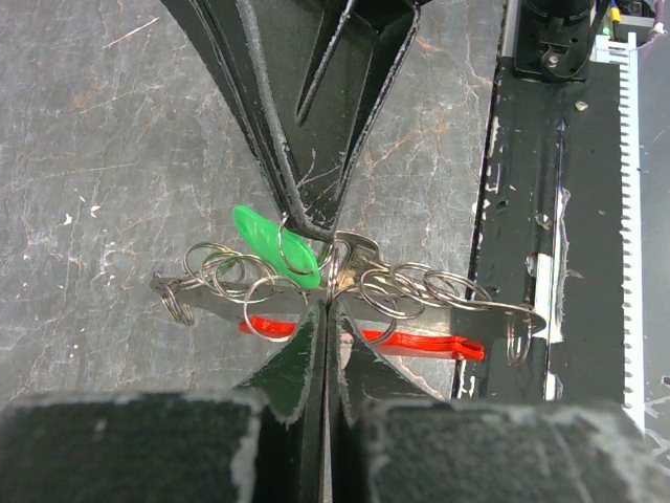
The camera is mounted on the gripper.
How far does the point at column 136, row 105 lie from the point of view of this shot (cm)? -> The camera is 44.9cm from the point at column 136, row 105.
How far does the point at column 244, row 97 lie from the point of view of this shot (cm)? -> The camera is 13.3cm from the point at column 244, row 97.
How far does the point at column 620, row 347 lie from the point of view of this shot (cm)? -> The camera is 33.1cm from the point at column 620, row 347.
